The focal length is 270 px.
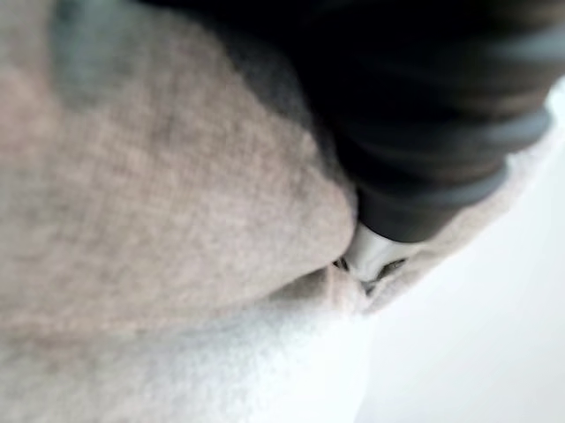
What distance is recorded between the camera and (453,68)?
0.159ft

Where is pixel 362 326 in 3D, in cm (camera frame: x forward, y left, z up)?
(10.1, -2.8, -4.1)

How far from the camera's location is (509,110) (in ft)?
0.174

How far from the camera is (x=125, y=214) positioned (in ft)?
0.181

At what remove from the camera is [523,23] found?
42 mm

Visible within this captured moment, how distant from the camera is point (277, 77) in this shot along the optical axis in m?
0.064

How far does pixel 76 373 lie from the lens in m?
0.065

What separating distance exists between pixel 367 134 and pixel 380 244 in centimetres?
3.3

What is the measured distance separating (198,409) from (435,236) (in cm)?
8.1

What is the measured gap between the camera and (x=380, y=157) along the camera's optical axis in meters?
0.067

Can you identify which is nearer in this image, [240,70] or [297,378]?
[240,70]

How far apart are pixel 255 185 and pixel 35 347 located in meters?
0.065

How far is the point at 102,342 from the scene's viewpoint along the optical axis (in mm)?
70

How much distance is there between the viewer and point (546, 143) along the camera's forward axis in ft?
0.251

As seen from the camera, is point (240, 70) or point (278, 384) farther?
point (278, 384)

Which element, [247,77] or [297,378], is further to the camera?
[297,378]

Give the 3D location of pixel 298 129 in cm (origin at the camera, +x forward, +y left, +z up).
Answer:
(6.9, -0.2, 2.3)

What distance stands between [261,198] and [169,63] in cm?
3.4

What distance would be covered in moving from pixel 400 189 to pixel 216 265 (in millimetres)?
51

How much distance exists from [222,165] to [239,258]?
0.026 metres

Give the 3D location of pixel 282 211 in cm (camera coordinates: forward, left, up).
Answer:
(7.2, 0.2, 0.2)
